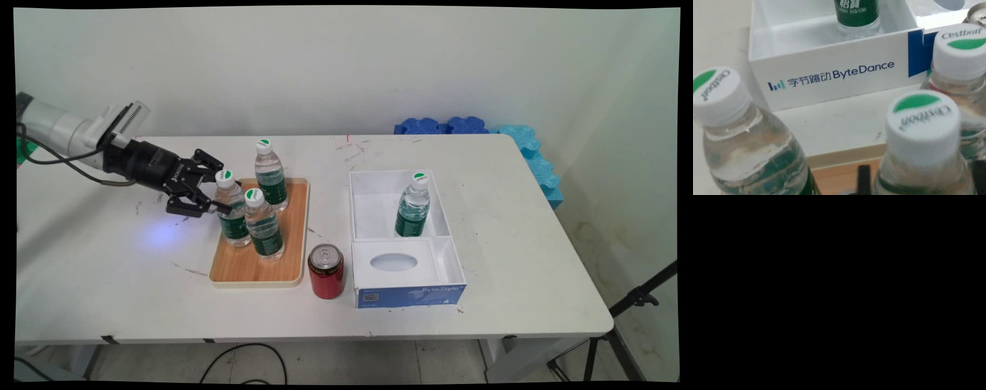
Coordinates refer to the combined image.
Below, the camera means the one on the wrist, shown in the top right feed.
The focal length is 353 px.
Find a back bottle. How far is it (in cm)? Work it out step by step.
Position in the image: (746, 158)
Opposite edges: (712, 177), (781, 121)
Size in pixels = sqrt((781 - 712)**2 + (177 - 121)**2) = 89 px
Physical size ~ 5.1 cm
Distance = focal length * physical size / size in pixels = 353 * 5.1 / 89 = 20.2 cm
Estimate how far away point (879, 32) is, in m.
0.523
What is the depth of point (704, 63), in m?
0.522
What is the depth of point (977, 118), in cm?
27.3
